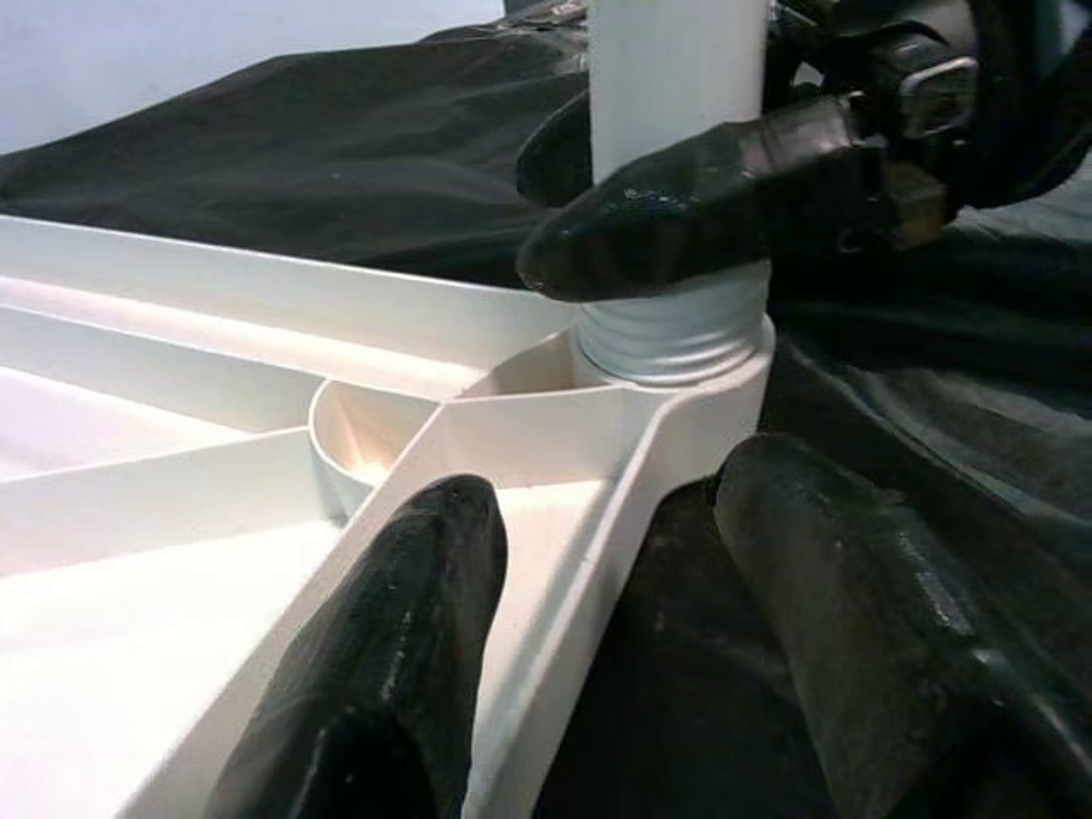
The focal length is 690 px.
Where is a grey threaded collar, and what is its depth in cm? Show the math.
Pixel: (671, 342)
Opposite edges: (584, 357), (765, 313)
Size in the image = sqrt((765 - 584)^2 + (357 - 313)^2) = 186 px
Real size ≈ 4.6 cm
Depth = focal length * real size / size in the image = 690 * 4.6 / 186 = 17.1 cm
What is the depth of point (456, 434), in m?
0.170
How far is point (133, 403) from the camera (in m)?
0.226
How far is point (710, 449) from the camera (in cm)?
17.8
